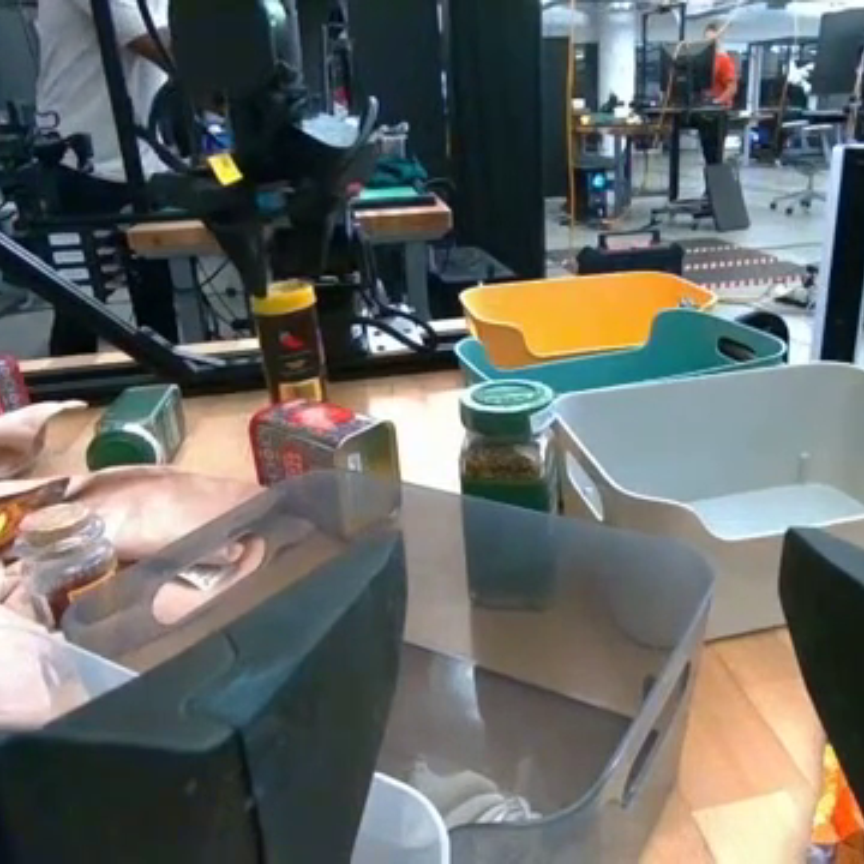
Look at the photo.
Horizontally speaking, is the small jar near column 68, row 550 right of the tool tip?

No

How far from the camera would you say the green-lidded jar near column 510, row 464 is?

358 mm

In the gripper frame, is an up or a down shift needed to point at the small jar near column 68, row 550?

Down

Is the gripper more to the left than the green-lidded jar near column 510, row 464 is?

No

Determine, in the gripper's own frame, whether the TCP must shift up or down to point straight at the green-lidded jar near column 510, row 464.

Down

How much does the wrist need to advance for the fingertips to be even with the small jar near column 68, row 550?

231 mm

